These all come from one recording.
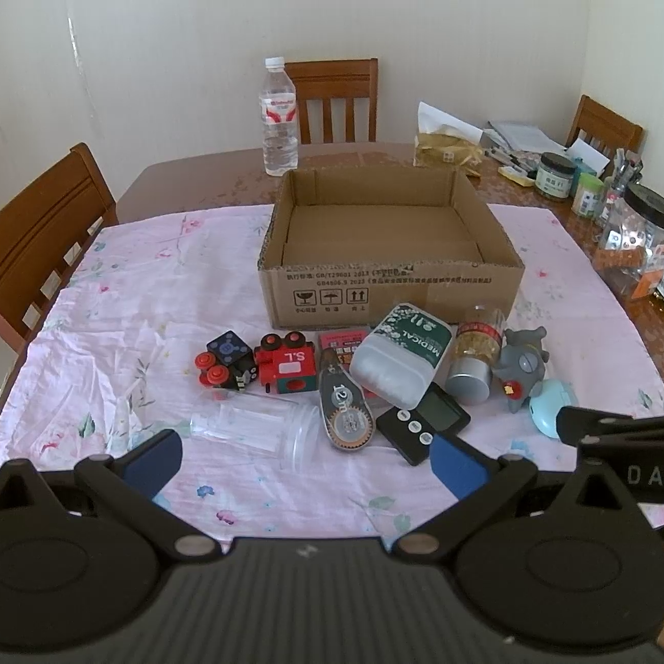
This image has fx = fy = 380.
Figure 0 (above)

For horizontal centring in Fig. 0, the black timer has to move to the left.
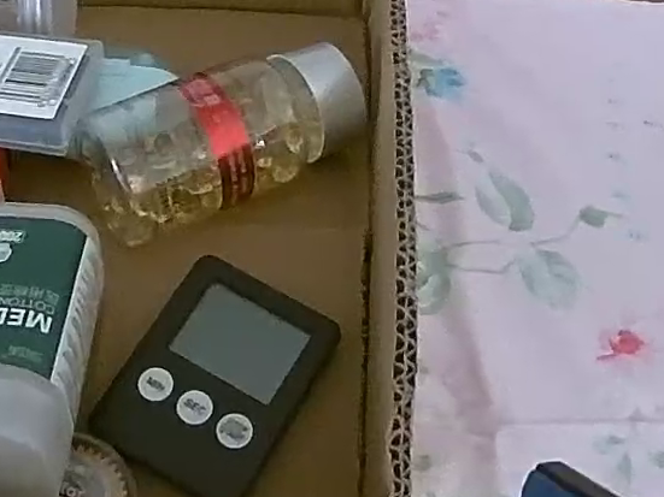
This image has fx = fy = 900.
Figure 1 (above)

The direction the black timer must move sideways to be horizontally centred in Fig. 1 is right.
